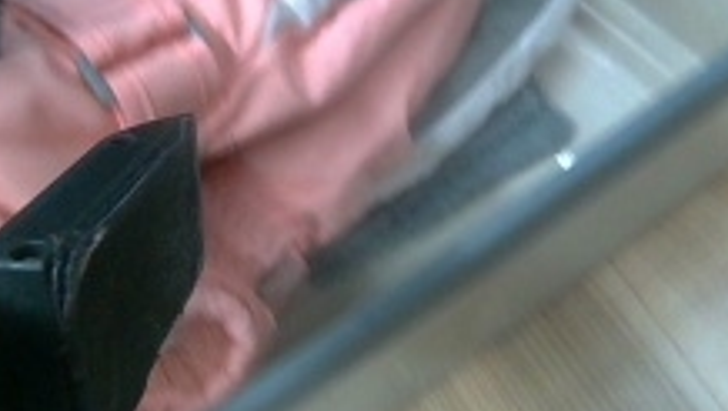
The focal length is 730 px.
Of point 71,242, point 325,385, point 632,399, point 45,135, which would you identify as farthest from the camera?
point 632,399

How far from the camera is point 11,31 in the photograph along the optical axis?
13.5cm

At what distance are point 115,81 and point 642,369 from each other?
6.45 inches

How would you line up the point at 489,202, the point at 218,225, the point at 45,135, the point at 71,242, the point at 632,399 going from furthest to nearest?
the point at 489,202, the point at 632,399, the point at 218,225, the point at 45,135, the point at 71,242

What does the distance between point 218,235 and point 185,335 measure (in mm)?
27

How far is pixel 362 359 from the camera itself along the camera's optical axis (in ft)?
0.495

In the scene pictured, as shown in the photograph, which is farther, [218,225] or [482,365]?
[482,365]

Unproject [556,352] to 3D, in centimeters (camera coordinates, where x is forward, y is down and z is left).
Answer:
(22.0, 4.4, -5.8)

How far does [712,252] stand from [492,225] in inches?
4.39

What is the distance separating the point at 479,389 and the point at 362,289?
0.048 meters

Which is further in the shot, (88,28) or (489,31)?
(489,31)

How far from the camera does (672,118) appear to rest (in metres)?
0.153

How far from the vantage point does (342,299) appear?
0.789 feet

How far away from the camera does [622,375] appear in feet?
0.697

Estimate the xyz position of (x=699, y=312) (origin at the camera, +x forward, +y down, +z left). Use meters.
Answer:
(0.215, 0.032, -0.100)

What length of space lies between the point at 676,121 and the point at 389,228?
0.113 meters

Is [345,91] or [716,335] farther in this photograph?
[716,335]

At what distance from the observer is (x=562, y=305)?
0.742 feet

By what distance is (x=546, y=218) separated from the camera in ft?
0.499

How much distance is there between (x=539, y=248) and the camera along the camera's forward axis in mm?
181

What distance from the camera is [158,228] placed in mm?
83

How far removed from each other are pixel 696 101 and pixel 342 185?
0.084 metres

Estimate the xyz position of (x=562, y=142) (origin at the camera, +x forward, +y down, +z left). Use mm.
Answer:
(247, -22, -69)
